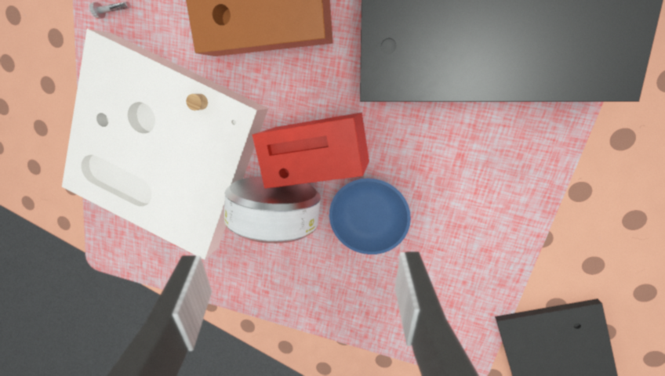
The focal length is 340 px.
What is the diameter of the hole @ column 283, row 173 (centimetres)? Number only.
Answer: 0.9
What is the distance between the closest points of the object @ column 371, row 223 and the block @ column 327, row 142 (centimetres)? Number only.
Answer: 1.2
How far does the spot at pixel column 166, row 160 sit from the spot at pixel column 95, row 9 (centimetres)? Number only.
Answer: 15.7
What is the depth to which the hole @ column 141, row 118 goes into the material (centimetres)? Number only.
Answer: 1.3
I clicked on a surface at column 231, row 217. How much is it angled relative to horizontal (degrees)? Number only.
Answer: 34
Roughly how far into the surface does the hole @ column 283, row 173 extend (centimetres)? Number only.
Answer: 1.6
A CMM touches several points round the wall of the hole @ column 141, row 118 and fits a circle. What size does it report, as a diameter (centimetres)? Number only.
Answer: 3.0
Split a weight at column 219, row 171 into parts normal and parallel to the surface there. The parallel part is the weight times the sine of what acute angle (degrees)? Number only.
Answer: 0
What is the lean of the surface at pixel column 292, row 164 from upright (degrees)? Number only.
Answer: 90
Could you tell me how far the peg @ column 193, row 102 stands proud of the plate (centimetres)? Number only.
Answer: 1.1
